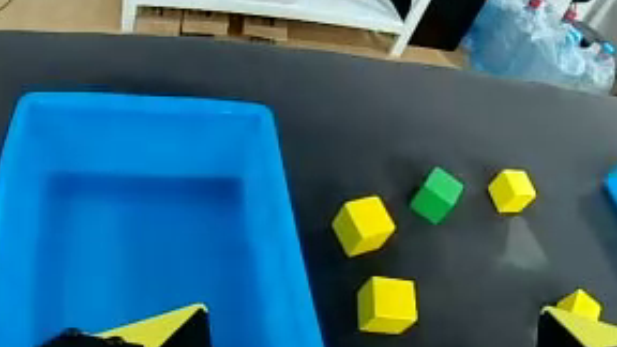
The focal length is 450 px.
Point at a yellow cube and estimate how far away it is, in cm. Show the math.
Location: (386, 305)
Opposite edges: (358, 305), (414, 305)
Size in the image = 414 - 358 = 56 px
Actual size ≈ 3.7 cm
Depth = focal length * actual size / size in the image = 450 * 3.7 / 56 = 29.7 cm
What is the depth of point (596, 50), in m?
1.961
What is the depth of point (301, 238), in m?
0.319
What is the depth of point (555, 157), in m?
0.534
